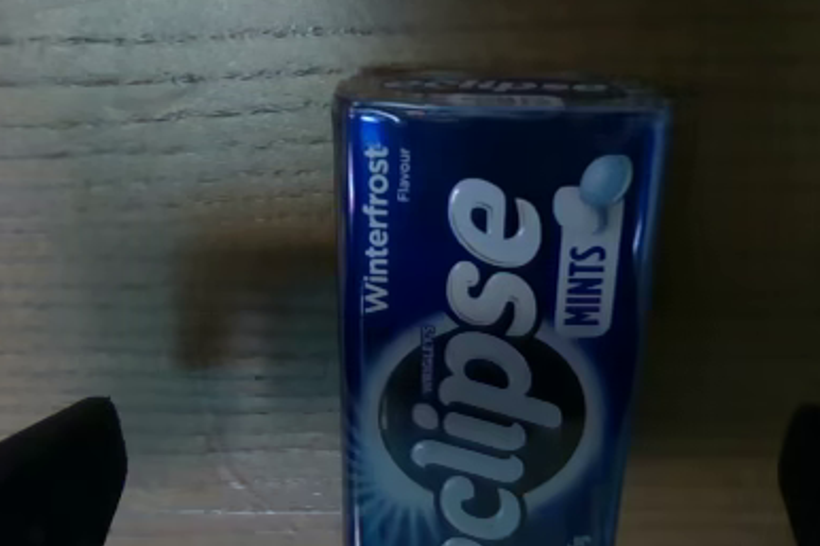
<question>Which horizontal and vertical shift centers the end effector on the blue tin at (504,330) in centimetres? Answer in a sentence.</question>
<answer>Slide 0.6 centimeters right and 1.8 centimeters up.</answer>
